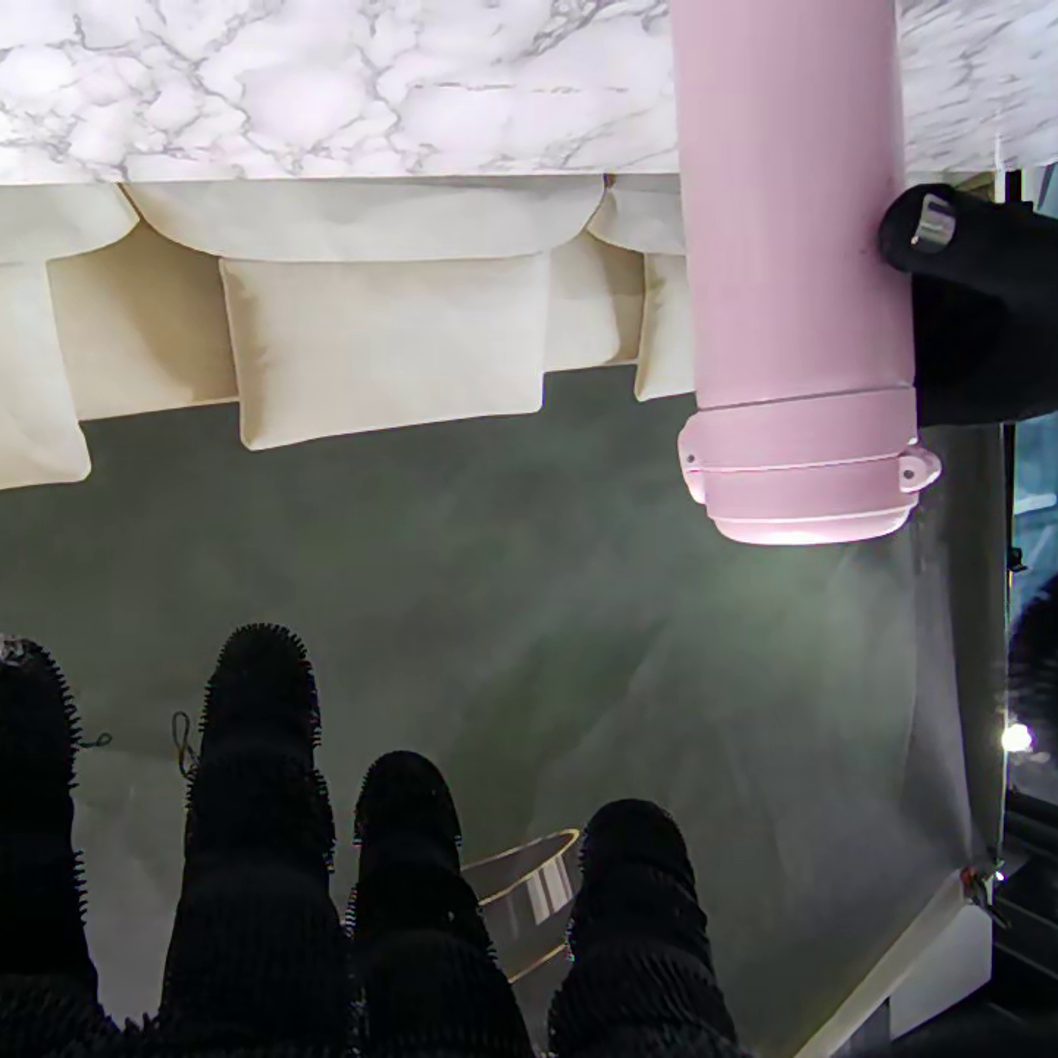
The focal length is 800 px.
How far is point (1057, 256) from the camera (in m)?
0.22
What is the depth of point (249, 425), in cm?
64.3
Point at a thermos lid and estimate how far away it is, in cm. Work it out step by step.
Pixel: (808, 468)
Edge pixels: (802, 399), (819, 543)
Size in pixels = sqrt((819 - 802)**2 + (543 - 399)**2) = 145 px
True size ~ 4.7 cm
Distance = focal length * true size / size in pixels = 800 * 4.7 / 145 = 25.9 cm
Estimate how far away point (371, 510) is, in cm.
72.0
